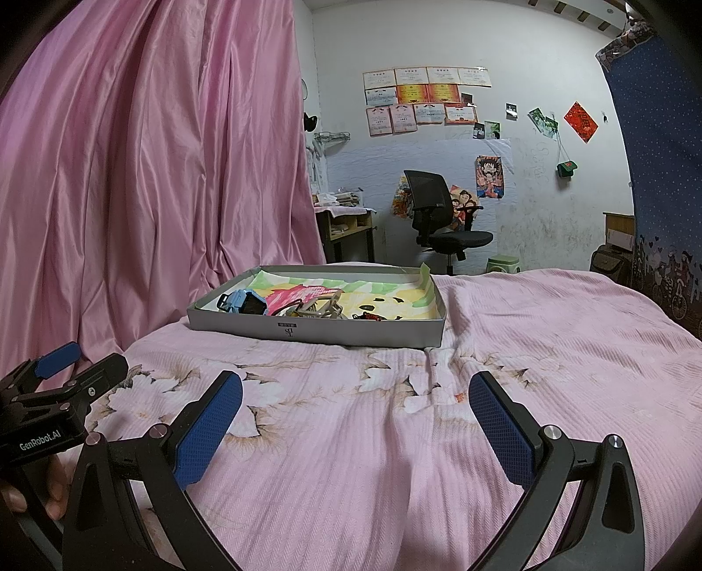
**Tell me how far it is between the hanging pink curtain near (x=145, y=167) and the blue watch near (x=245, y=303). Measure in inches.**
18.4 inches

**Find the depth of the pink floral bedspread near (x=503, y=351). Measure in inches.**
10.4 inches

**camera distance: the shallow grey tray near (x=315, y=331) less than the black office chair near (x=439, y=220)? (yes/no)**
yes

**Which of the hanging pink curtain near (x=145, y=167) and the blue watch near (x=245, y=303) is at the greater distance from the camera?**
the hanging pink curtain

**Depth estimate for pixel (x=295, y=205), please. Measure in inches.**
44.9 inches

